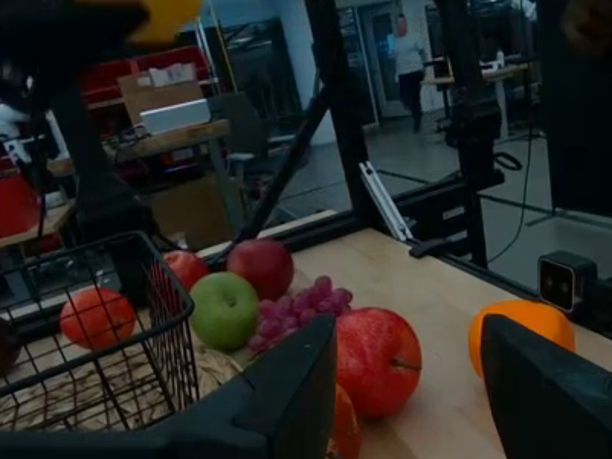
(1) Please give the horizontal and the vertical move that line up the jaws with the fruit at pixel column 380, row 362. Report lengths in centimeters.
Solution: left by 0.5 and down by 13.9
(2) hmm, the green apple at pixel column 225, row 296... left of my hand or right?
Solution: left
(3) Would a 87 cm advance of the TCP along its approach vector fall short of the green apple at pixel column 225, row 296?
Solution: no
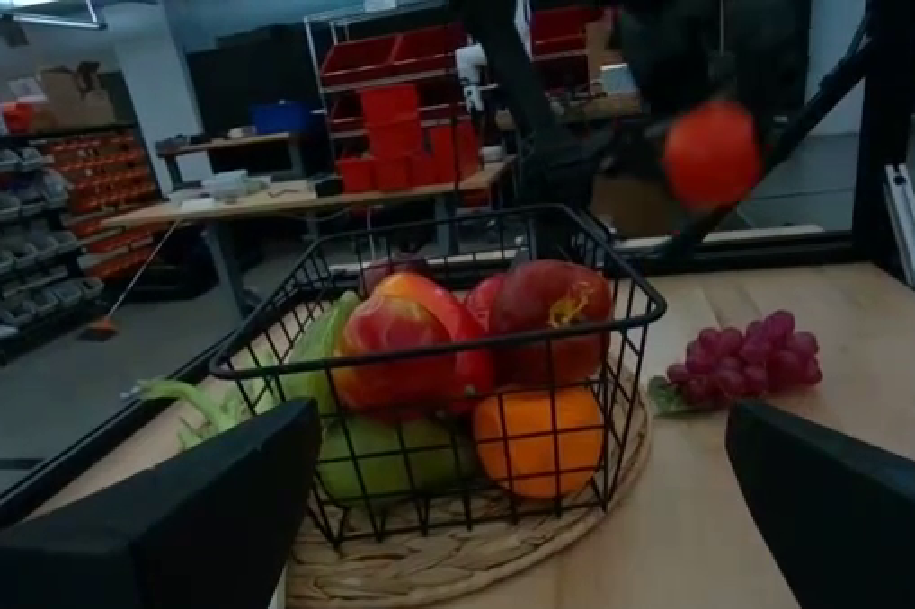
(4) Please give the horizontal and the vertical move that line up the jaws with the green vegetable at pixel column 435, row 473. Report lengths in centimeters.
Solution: left by 3.7 and down by 13.6
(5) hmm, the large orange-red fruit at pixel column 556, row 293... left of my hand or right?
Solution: right
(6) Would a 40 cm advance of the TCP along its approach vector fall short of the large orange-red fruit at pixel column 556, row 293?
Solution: no
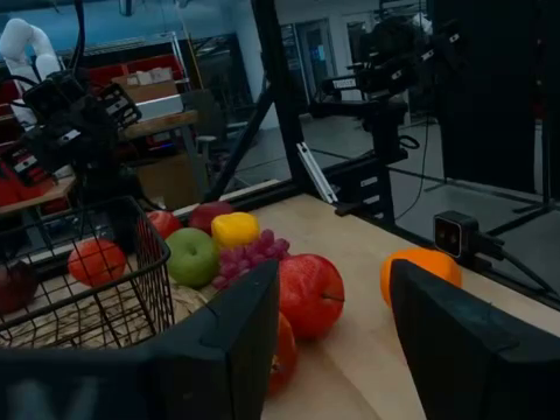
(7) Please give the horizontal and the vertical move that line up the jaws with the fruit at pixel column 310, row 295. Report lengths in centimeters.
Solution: left by 0.8 and down by 13.8
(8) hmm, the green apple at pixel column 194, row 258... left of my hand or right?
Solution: left
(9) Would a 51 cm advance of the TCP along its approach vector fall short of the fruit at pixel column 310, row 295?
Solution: no
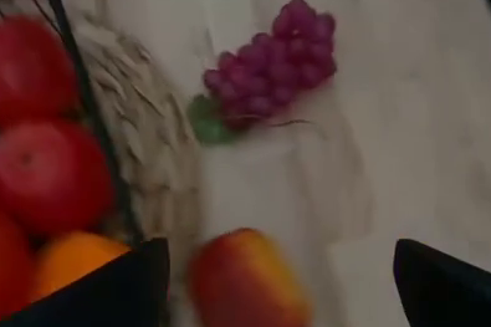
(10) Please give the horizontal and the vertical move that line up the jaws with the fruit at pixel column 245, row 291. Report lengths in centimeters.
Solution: left by 1.5 and down by 8.5
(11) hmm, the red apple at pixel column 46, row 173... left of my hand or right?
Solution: left
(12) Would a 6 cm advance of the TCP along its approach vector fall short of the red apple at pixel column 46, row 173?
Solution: yes
